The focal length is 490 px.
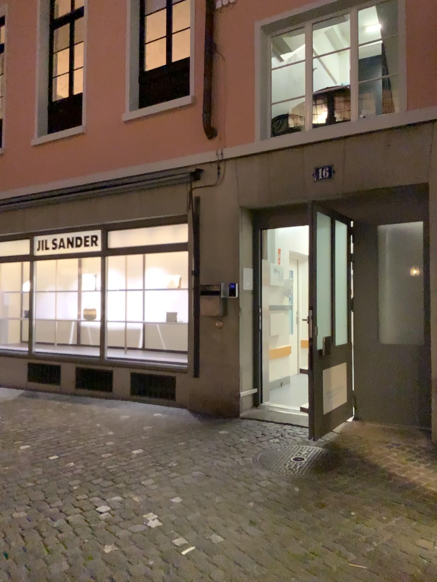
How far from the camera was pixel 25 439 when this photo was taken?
15.5 feet

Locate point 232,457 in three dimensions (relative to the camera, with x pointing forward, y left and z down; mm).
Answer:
(4086, -123, 1450)

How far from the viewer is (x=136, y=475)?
371 cm

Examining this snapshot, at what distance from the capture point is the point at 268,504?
316 centimetres

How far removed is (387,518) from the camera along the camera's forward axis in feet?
9.60

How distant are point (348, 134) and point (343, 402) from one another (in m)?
2.70

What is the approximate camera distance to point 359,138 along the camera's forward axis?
4.87m

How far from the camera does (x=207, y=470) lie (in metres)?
3.78

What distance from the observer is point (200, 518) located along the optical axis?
300cm

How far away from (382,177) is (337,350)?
1.72m

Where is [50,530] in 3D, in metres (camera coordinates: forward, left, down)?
(2.89, 0.99, 1.46)

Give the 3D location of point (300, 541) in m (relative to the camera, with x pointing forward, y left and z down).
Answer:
(2.69, -0.46, 1.42)

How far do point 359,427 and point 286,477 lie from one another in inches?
63.6

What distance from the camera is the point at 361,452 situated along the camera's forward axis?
4.16 metres

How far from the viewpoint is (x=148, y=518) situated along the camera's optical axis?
3.00 m
